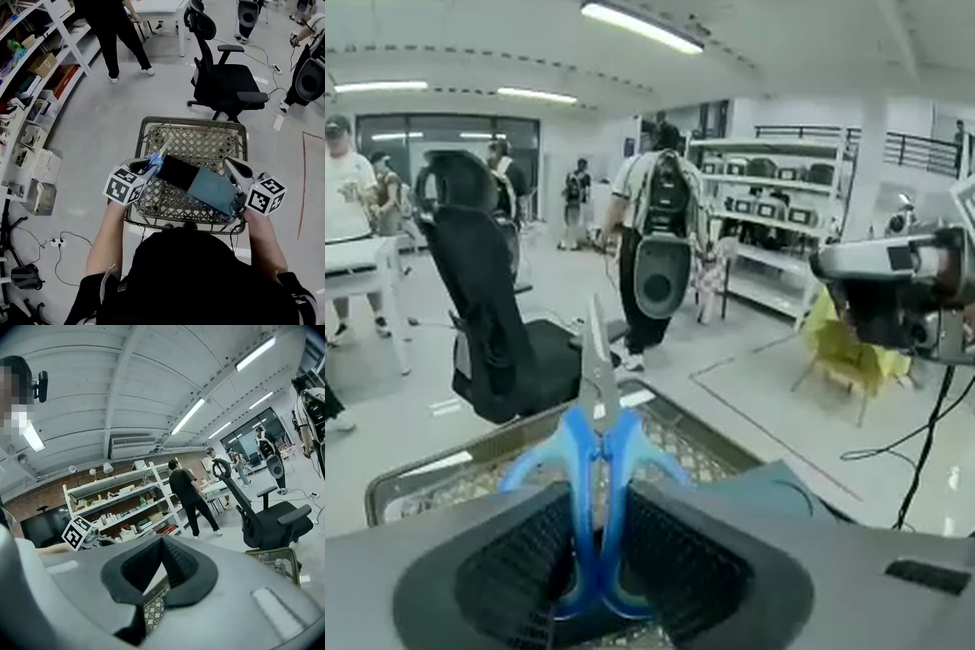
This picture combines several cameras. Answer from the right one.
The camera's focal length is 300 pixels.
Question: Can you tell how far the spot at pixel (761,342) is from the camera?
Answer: It's 2.700 meters away.

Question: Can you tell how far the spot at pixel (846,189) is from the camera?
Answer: It's 2.814 meters away.

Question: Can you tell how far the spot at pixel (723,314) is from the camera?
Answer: It's 3.063 meters away.

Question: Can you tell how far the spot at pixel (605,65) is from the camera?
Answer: It's 3.266 meters away.

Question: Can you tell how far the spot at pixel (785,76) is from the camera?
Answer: It's 3.039 meters away.

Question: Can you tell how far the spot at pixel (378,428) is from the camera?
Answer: It's 1.104 meters away.

